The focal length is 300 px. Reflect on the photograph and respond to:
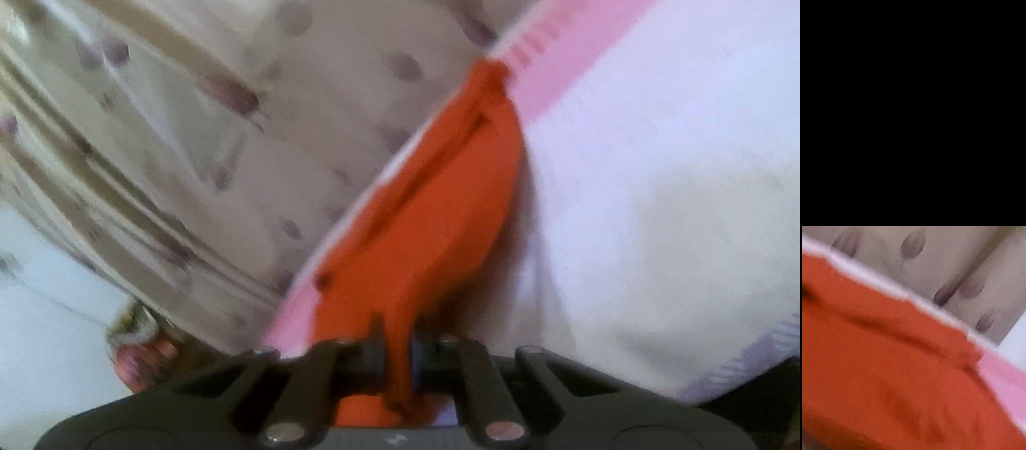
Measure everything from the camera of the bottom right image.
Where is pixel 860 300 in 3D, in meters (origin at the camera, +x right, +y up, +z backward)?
(-0.075, 0.054, -0.414)

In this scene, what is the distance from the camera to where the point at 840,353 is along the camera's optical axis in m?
0.286

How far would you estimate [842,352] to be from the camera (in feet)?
0.952

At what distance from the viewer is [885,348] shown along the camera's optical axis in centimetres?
35.6

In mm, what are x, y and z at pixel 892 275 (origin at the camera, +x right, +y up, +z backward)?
(-52, 149, -706)

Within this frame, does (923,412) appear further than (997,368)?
No

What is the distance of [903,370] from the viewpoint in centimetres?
33.8

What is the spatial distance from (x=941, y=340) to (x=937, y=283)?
1.012 feet

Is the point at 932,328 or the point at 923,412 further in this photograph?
the point at 932,328

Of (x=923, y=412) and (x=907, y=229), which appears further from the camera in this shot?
(x=907, y=229)

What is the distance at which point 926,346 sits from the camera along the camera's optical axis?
43.6 cm

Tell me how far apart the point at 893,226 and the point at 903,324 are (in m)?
0.313

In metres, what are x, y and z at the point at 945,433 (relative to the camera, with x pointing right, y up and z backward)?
(0.030, -0.091, -0.277)

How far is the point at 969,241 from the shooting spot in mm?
701

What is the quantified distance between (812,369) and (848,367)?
0.038 metres

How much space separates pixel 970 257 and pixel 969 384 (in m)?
0.408

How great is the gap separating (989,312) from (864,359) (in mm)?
555

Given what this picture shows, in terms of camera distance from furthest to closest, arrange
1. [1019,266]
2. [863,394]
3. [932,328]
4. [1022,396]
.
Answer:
1. [1019,266]
2. [1022,396]
3. [932,328]
4. [863,394]

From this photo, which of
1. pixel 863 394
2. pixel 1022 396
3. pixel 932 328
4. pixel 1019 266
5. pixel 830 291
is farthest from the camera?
pixel 1019 266

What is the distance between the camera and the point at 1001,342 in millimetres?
878

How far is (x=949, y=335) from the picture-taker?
51.4 cm

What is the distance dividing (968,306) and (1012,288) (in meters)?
0.131

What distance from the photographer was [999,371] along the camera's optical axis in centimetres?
62.5
